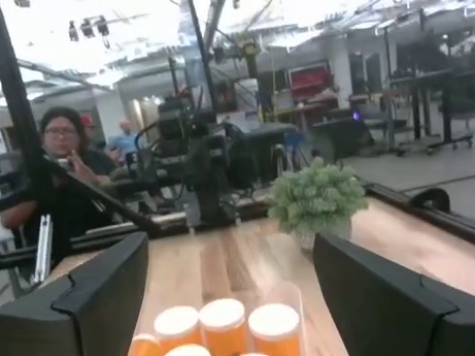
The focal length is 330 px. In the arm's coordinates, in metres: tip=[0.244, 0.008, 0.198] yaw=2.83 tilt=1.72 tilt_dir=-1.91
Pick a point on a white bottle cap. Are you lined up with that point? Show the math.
White bottle cap: at (223, 313)
Going straight down, the gripper lands: below the picture
Gap right in the picture ≈ -0.011 m
Gap up in the picture ≈ 0.192 m
Picture right, in the arm's axes = (cos(yaw), sin(yaw)) = (cos(2.83), sin(2.83)) = (-0.952, 0.307)
Picture up, in the arm's axes = (-sin(yaw), cos(yaw)) = (-0.307, -0.952)
Move = gap right · picture right + gap up · picture up = -0.011 · (-0.952, 0.307) + 0.192 · (-0.307, -0.952) = (-0.048, -0.186) m
New position = tip + move = (0.244, 0.008) + (-0.048, -0.186) = (0.196, -0.178) m
Distance to move = √((-0.048)² + (-0.186)²) = 0.192 m
Lined up (within 0.02 m)? 0.192 ≥ 0.02, so no
